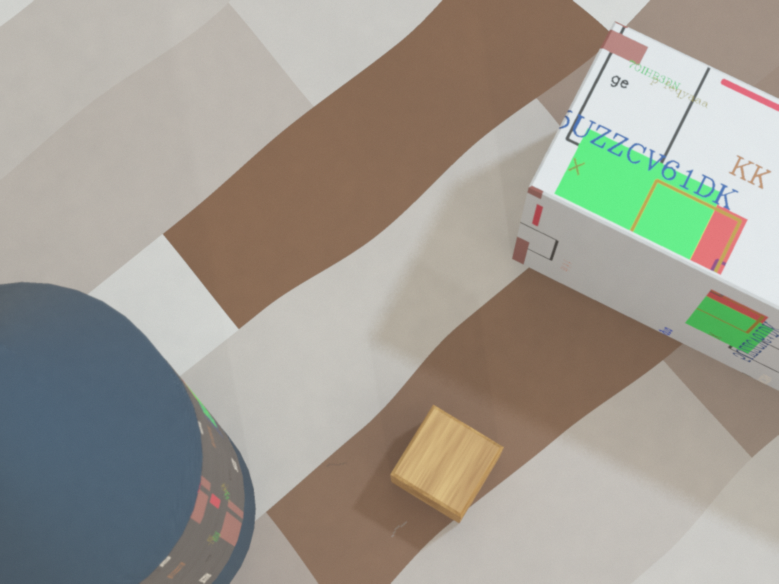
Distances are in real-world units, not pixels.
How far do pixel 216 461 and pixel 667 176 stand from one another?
154 millimetres

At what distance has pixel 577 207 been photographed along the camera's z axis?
0.515 metres

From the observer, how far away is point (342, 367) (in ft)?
1.974

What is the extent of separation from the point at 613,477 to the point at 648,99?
0.138 m

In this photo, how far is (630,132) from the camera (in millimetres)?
519

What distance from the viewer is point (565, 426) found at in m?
0.597

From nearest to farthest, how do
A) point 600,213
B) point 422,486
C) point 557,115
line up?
point 600,213
point 422,486
point 557,115

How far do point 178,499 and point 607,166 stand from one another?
17.3 cm

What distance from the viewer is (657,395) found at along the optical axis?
59.8 cm

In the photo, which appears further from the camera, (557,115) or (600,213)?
(557,115)

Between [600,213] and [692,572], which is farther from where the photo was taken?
[692,572]

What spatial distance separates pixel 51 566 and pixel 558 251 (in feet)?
0.758

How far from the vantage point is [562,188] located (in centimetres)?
51.6

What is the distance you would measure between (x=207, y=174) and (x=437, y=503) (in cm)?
14.2

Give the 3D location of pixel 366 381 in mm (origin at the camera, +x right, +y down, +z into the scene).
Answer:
(-8, 30, 601)

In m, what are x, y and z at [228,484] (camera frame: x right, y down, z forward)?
(-0.046, 0.055, 0.506)

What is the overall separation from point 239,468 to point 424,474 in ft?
0.198

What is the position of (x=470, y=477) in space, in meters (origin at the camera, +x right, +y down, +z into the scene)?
(0.026, 0.059, 0.567)

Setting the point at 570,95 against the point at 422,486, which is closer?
the point at 422,486

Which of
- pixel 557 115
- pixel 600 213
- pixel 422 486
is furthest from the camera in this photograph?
pixel 557 115

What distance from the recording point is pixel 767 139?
0.518 meters

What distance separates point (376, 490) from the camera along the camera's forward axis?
0.593 metres

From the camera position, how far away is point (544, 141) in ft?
2.024
